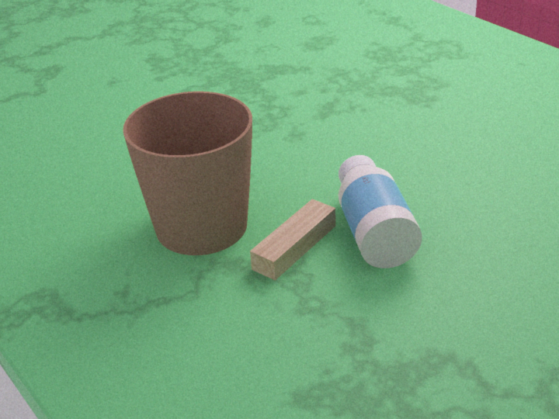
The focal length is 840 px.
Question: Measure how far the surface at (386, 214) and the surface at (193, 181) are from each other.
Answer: About 13.4 centimetres

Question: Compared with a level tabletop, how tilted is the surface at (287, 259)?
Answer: About 90°

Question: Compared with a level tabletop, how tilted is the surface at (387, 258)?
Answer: About 90°

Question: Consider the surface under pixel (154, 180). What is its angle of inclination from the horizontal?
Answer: About 84°

